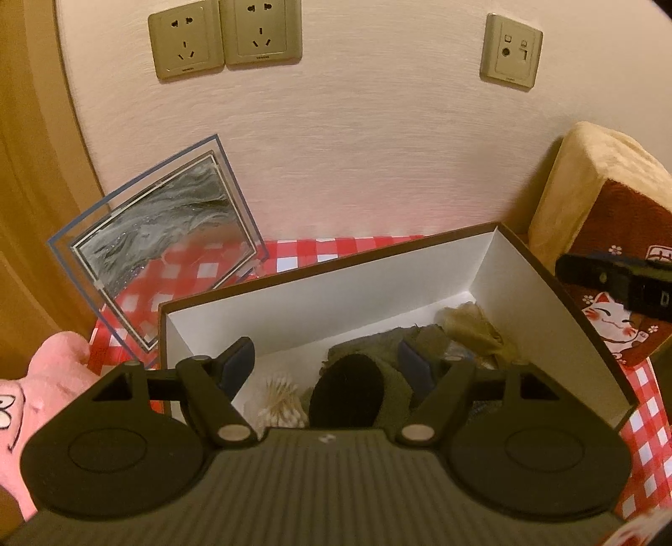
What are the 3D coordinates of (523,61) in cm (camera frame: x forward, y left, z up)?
(26.9, -24.6, 25.6)

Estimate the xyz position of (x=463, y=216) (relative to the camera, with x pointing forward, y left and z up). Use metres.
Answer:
(0.451, -0.214, 0.077)

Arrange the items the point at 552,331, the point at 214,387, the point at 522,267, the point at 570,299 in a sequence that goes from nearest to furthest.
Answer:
1. the point at 214,387
2. the point at 570,299
3. the point at 552,331
4. the point at 522,267

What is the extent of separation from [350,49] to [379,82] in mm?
52

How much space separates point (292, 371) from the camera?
1.014ft

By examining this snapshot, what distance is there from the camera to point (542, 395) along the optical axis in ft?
0.224

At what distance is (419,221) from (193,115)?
0.349 m

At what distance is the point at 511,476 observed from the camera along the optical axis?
41 mm

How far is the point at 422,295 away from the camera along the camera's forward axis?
1.124 ft

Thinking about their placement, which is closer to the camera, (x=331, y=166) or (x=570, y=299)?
(x=570, y=299)

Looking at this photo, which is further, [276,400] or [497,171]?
[497,171]

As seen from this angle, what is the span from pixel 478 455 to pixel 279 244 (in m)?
0.419

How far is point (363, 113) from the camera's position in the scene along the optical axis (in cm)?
33.8

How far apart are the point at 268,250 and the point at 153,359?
0.712 feet

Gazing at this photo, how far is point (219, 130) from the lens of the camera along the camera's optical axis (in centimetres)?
33.9

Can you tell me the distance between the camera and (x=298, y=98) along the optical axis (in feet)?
1.053

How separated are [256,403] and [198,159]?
0.865ft

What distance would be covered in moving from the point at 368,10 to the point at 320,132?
162 millimetres

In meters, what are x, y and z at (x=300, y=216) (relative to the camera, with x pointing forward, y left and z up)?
(0.439, 0.035, 0.071)

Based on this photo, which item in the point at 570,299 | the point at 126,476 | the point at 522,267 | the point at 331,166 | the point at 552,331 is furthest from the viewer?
the point at 331,166

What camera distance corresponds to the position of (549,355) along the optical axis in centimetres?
25.6

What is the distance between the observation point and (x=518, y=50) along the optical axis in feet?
0.854

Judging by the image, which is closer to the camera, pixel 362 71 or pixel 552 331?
pixel 552 331
